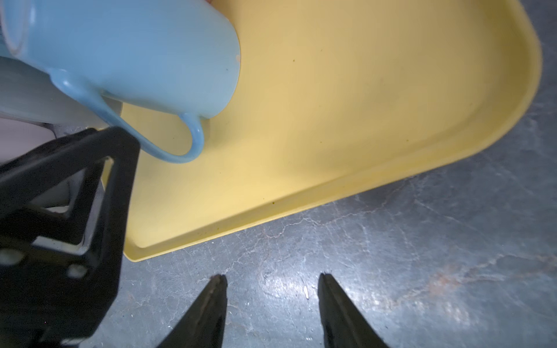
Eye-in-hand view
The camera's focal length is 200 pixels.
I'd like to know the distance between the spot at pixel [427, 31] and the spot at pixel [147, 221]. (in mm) about 298 millimeters
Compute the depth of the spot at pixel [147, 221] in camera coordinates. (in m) about 0.240 meters
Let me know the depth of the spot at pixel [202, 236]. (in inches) about 7.2 inches
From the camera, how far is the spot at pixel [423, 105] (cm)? about 10.0 centimeters
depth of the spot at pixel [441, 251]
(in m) about 0.106 meters
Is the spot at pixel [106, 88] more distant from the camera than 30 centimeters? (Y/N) N
